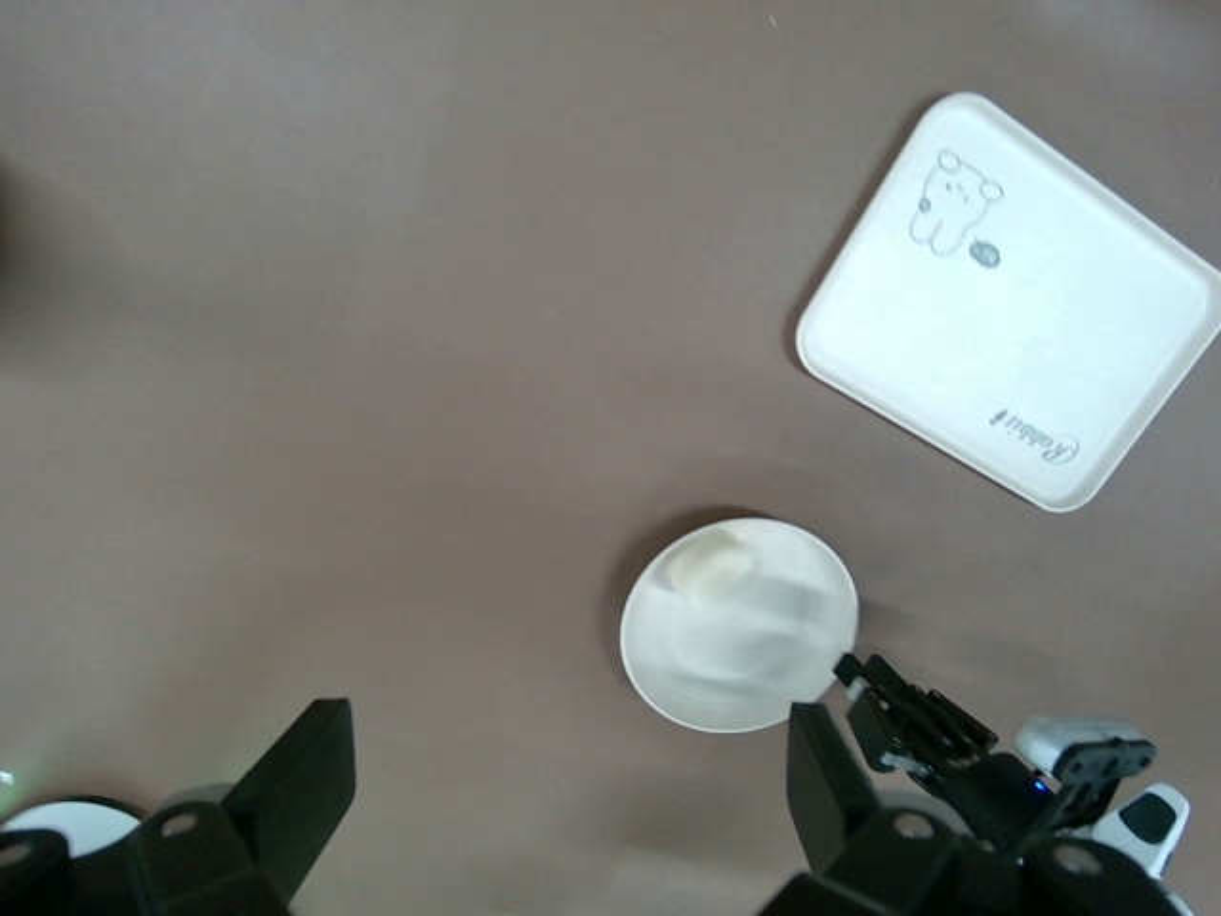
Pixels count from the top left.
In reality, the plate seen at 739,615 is 7.9 inches wide.
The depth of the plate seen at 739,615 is 24.8 inches.
